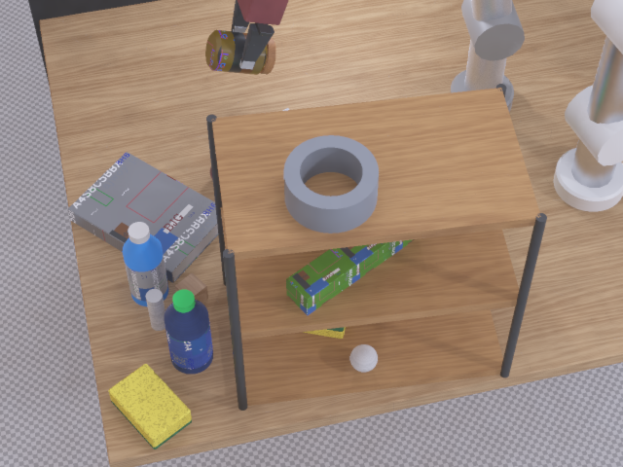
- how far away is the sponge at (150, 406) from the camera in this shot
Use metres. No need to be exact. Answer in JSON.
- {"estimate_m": 1.8}
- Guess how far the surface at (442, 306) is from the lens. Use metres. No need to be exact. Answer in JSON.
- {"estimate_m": 1.7}
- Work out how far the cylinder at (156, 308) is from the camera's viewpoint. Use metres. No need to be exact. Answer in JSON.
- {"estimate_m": 1.9}
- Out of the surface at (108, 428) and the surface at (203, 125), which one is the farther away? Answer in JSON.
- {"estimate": "surface at (203, 125)"}
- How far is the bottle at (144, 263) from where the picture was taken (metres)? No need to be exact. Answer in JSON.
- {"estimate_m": 1.9}
